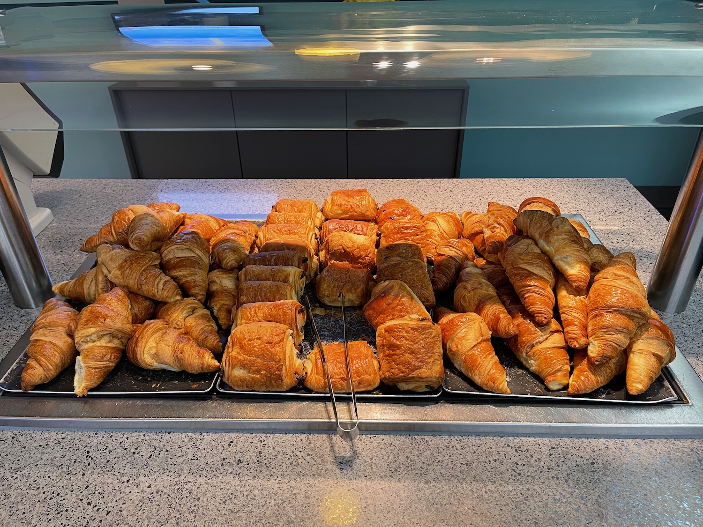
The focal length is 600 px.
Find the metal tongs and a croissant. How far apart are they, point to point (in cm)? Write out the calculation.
Metal tongs: pixel (355, 414), depth ≈ 74.2 cm
Croissant: pixel (615, 308), depth ≈ 78.4 cm
Offset in the image plane ≈ 36.2 cm
Depth offset = 78.4 - 74.2 = 4.2 cm
Straight-line distance = √(offset in the image plane² + depth offset²) = √(36.2² + 4.2²) = 36.4 cm
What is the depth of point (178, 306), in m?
0.857
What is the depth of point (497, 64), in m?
0.649
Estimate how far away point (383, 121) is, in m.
0.673
